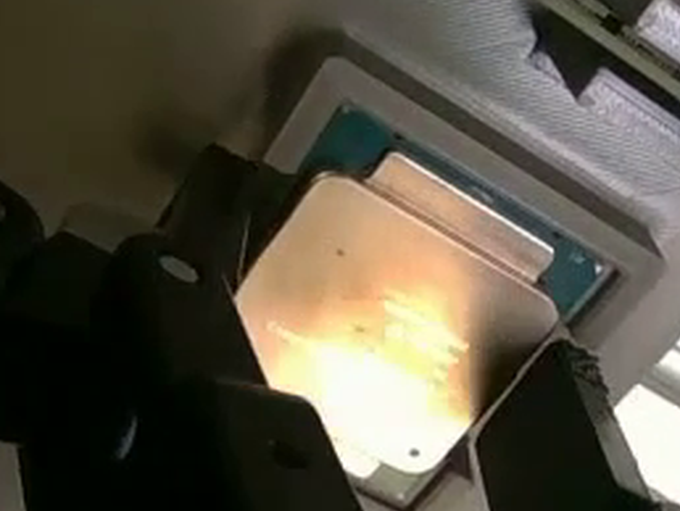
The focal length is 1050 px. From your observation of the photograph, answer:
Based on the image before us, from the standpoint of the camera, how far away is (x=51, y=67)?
0.483 feet

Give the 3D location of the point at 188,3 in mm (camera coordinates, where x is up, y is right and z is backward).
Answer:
(34, -20, -144)

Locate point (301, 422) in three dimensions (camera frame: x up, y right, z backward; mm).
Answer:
(-15, -3, -93)

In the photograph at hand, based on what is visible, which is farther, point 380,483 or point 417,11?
point 380,483

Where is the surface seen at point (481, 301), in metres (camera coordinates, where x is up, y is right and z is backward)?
(-0.007, 0.020, -0.149)

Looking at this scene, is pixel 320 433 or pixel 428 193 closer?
pixel 320 433

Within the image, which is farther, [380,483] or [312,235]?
[380,483]

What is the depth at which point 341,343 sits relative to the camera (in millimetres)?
150

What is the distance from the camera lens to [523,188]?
14.6 centimetres

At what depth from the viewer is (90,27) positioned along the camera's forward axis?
0.475 feet

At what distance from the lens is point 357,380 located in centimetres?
15.3

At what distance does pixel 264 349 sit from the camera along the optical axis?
0.148 metres

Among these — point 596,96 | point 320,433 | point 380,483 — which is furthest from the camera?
point 380,483

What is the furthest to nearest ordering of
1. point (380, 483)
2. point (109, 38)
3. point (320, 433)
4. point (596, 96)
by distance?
point (380, 483) → point (109, 38) → point (596, 96) → point (320, 433)

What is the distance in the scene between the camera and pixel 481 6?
0.473ft

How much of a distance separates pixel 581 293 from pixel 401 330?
0.088 feet

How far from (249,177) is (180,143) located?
0.015 metres

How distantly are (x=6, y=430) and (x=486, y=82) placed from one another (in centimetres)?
8.1

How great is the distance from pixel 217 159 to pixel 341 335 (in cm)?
3.0

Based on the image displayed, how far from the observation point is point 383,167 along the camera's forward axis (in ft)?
0.462

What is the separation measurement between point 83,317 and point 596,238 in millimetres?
76

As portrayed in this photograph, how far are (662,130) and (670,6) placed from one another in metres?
0.015

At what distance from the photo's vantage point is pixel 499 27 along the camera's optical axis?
0.145m
